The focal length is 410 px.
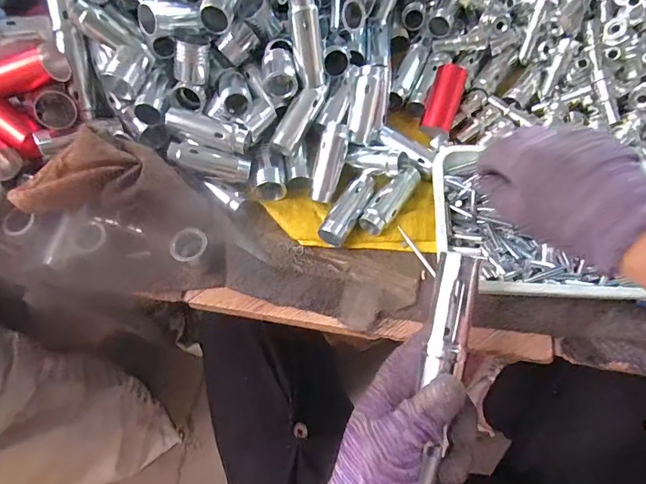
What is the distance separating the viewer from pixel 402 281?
345 mm

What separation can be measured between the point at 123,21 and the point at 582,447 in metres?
0.663

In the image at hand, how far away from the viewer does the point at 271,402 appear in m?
0.405

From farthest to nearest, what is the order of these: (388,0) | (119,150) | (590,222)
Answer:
(388,0) → (119,150) → (590,222)

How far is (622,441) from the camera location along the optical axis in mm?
459

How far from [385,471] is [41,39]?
0.436 m

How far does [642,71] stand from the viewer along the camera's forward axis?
379 millimetres

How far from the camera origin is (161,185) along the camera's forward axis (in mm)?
338

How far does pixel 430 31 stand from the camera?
436 millimetres

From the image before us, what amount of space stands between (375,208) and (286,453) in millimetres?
246

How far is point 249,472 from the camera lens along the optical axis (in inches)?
15.80

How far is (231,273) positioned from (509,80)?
33.9 cm

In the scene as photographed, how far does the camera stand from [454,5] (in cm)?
43.5

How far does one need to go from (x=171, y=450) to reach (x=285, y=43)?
806 millimetres

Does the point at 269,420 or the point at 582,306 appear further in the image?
the point at 269,420

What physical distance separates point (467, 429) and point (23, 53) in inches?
18.18

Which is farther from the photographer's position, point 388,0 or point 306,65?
point 388,0

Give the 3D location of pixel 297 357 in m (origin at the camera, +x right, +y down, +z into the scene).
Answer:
(-0.028, 0.123, 0.437)

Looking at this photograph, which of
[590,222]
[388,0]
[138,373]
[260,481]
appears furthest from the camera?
[138,373]

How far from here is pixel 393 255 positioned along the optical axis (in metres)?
0.357

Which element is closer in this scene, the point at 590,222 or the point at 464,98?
the point at 590,222

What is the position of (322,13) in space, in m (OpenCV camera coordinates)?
(0.000, -0.208, 0.374)

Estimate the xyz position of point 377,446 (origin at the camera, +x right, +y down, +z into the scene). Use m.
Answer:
(0.031, 0.115, 0.232)
